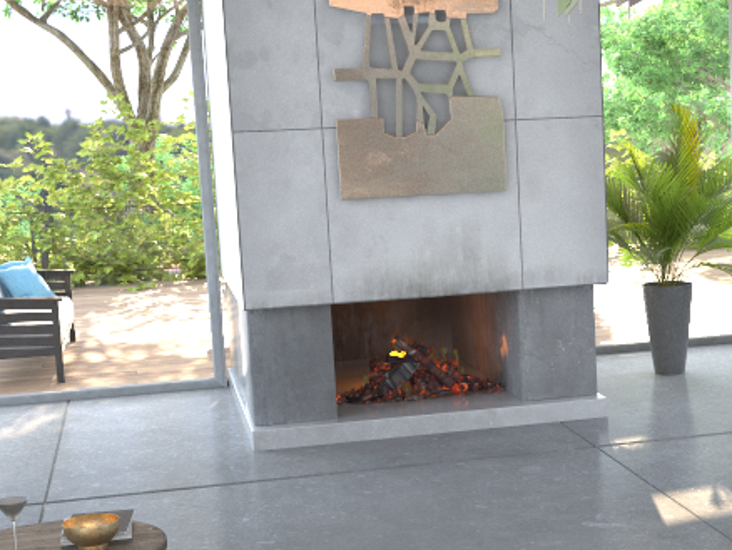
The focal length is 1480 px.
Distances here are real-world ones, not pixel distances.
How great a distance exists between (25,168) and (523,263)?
3.53 meters

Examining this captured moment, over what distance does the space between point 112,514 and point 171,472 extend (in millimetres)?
2633

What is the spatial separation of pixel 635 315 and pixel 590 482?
12.6 feet

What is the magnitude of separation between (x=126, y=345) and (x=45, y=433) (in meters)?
1.26

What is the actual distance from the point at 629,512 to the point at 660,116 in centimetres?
478

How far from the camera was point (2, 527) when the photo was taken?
687 centimetres

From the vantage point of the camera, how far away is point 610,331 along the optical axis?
1060 cm

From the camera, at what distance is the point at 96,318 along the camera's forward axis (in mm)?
10053

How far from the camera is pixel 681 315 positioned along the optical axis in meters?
9.49

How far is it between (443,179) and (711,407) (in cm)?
208

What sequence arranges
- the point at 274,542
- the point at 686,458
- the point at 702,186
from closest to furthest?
the point at 274,542 → the point at 686,458 → the point at 702,186

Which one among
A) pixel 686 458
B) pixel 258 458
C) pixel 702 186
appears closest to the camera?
pixel 686 458

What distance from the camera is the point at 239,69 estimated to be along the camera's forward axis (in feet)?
25.9

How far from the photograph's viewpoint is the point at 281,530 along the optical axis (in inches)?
255

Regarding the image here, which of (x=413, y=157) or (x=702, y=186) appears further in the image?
(x=702, y=186)

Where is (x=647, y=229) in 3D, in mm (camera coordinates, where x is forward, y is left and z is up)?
(9464, -1817, 294)

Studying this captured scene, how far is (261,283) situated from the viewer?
8028 millimetres

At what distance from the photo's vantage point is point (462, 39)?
8.03 m

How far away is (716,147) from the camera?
34.7 ft

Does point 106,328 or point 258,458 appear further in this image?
point 106,328

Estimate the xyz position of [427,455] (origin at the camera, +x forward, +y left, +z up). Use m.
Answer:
(7.72, -0.32, -0.94)

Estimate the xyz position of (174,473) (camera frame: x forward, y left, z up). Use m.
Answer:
(7.70, 0.97, -1.02)
